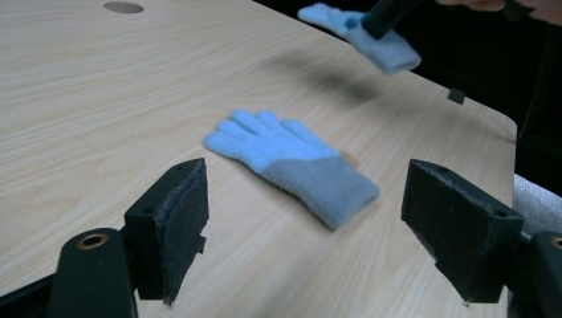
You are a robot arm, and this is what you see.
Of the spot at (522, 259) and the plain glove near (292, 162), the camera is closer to the spot at (522, 259).
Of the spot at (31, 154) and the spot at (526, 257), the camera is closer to the spot at (526, 257).
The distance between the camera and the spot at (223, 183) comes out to 199 mm.
